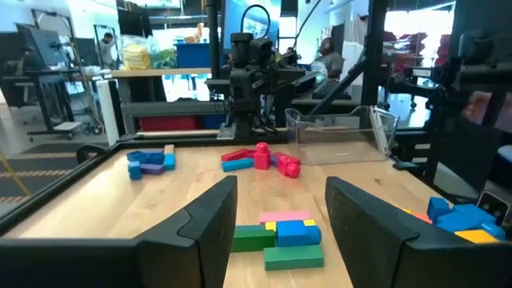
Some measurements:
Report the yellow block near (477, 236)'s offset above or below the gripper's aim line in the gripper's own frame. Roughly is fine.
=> Down 6 inches.
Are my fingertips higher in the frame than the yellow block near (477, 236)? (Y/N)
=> Y.
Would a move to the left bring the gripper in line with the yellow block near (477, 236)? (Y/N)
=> N.
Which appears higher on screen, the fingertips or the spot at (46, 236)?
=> The fingertips.
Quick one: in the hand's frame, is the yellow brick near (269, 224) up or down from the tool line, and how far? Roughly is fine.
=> Down 7 inches.
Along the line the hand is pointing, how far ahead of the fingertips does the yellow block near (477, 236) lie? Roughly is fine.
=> 7 inches.
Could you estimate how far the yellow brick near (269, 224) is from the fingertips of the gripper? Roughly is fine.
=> 11 inches.
